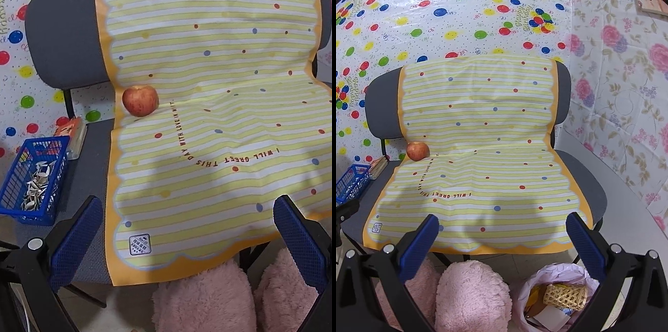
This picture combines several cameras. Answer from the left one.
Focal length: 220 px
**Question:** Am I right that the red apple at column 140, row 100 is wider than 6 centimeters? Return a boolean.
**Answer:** True

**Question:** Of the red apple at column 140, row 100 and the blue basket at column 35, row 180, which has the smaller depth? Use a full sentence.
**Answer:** Looking at the red apple at column 140, row 100 and the blue basket at column 35, row 180, the camera sits closer to the blue basket.

